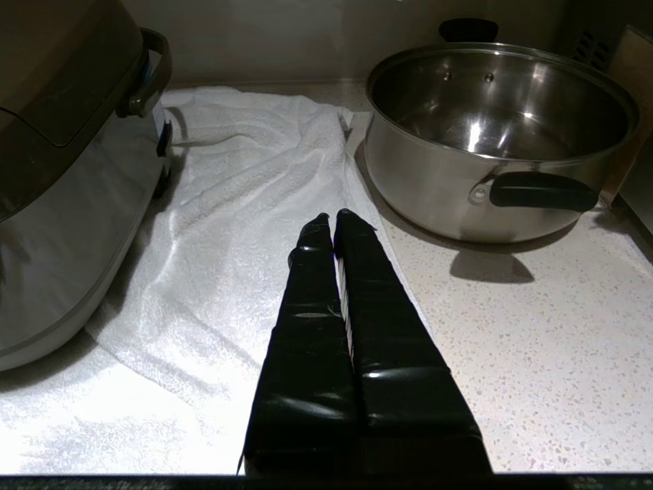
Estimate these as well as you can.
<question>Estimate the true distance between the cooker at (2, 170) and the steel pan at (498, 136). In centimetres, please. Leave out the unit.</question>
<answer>48.5</answer>
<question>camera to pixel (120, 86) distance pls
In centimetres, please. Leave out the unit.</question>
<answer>33.3</answer>
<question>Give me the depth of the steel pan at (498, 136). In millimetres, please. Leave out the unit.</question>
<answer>520</answer>
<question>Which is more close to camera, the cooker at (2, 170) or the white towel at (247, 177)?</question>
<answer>cooker</answer>
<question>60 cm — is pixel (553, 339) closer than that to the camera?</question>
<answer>yes</answer>
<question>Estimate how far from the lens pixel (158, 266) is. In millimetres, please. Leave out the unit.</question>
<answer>396</answer>
